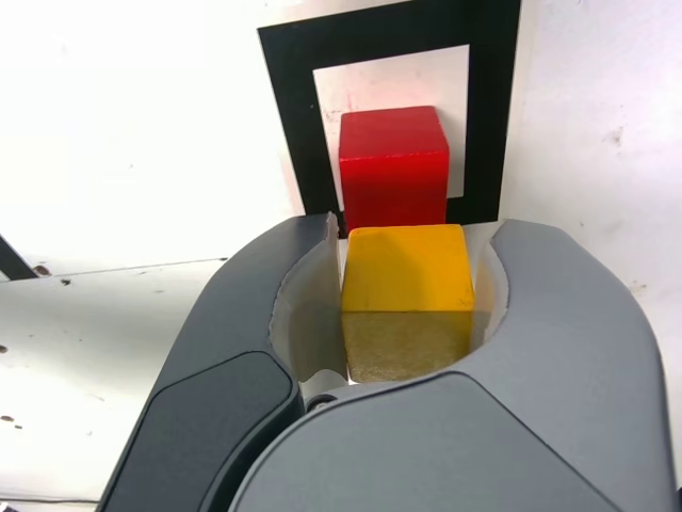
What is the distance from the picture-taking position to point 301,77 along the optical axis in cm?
16.8

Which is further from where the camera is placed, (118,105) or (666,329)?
(666,329)

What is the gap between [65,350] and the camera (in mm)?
297

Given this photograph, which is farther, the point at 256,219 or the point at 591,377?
the point at 256,219

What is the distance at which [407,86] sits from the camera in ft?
0.556

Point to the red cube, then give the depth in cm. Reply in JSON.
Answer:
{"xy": [393, 160], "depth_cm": 14.3}

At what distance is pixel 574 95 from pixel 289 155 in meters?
0.124

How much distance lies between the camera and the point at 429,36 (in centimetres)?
15.7

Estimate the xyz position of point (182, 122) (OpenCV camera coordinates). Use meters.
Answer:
(-0.068, -0.059, 0.181)

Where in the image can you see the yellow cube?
(407,266)

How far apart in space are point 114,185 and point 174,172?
32mm

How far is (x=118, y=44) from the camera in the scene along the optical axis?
6.33 inches

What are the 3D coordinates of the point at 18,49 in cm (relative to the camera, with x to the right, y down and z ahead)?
(-12.6, -8.1, 16.3)

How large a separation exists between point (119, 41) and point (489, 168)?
16.4cm

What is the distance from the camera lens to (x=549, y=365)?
0.205 feet

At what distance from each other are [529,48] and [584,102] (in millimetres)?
36

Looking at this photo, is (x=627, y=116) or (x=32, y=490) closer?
(x=627, y=116)

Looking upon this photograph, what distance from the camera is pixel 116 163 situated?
195 mm

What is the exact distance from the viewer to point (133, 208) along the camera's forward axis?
213mm
